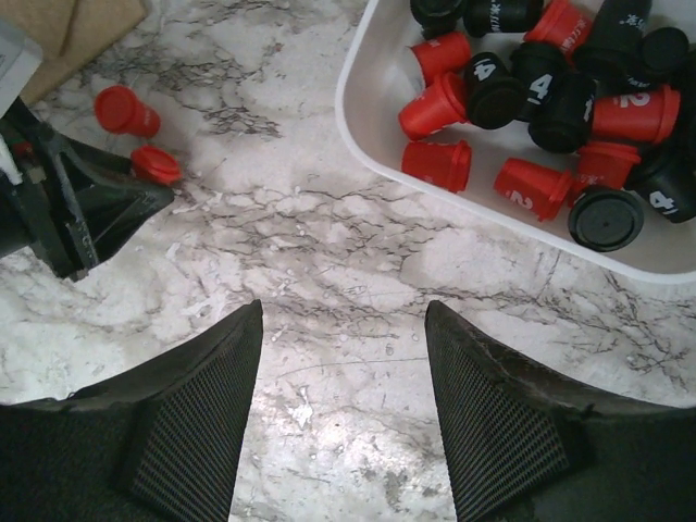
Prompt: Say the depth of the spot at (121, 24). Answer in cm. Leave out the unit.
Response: 35.1

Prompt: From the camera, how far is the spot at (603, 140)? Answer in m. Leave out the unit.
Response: 0.271

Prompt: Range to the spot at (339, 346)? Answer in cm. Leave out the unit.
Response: 33.0

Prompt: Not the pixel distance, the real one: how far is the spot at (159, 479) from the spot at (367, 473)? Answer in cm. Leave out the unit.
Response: 29.2

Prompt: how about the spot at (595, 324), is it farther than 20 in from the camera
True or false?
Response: false

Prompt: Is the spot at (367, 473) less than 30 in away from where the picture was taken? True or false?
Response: true

